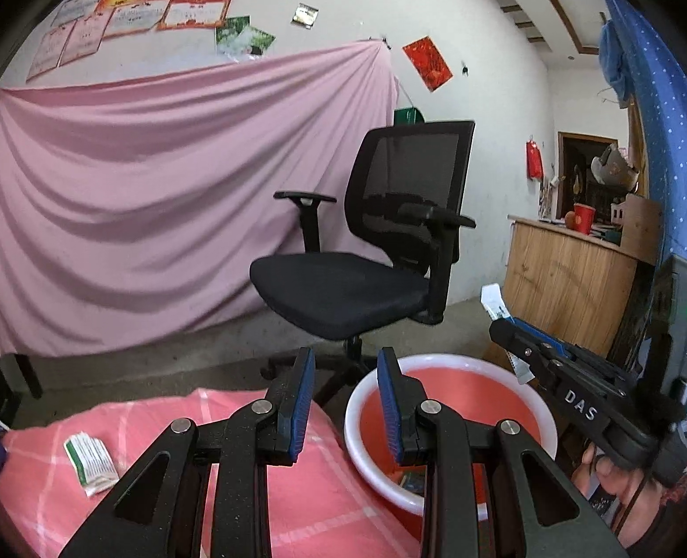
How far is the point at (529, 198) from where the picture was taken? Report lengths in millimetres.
Roughly 2210mm.
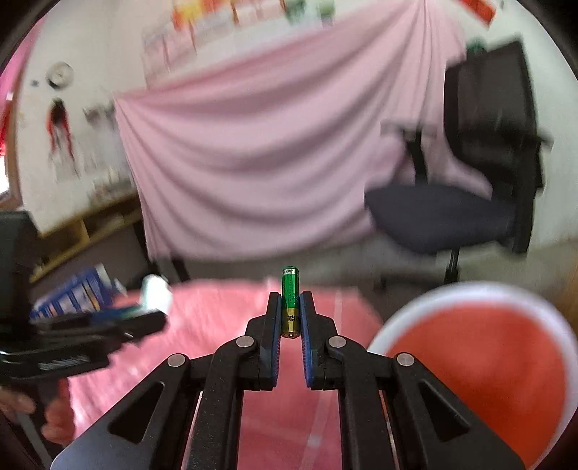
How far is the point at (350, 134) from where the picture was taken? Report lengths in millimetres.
Roughly 812mm.
